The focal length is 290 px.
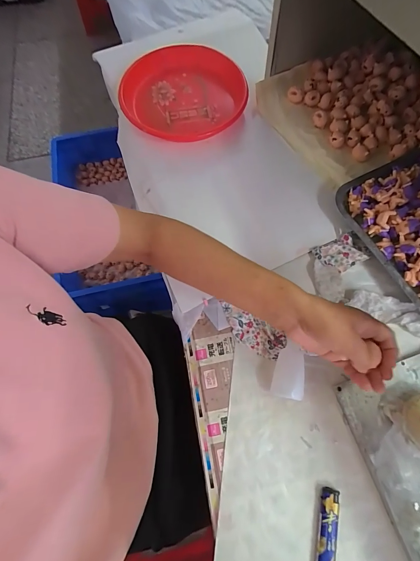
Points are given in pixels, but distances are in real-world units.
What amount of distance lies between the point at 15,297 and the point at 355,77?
26.58 inches

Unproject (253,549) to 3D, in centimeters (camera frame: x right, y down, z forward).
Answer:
(5.0, 30.2, 33.1)

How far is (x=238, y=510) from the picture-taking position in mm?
345

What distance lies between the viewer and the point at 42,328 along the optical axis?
0.779 ft

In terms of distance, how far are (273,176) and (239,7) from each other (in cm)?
50.8

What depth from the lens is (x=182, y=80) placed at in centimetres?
60.3

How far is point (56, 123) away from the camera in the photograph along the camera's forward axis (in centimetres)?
165.8

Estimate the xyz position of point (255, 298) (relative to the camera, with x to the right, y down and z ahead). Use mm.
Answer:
(54, 20, 335)

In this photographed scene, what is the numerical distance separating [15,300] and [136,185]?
379 mm

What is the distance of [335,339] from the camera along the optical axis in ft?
0.951

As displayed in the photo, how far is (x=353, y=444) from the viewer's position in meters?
0.362

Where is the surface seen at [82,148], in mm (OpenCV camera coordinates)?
(-494, -518, 1161)

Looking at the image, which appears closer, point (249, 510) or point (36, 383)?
point (36, 383)

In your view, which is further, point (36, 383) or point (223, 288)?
point (223, 288)

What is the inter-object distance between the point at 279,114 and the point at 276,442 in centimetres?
56.0

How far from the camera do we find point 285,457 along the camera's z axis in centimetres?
36.2

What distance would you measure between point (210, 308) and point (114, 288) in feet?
1.791

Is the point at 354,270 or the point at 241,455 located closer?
the point at 241,455

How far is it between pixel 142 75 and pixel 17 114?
1.494 metres

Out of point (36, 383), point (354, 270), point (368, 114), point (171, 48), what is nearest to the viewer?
point (36, 383)

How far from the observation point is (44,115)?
1.642 m

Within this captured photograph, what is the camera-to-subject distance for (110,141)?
1127 mm

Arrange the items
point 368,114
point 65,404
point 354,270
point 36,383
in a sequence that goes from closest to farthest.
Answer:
point 36,383 → point 65,404 → point 354,270 → point 368,114
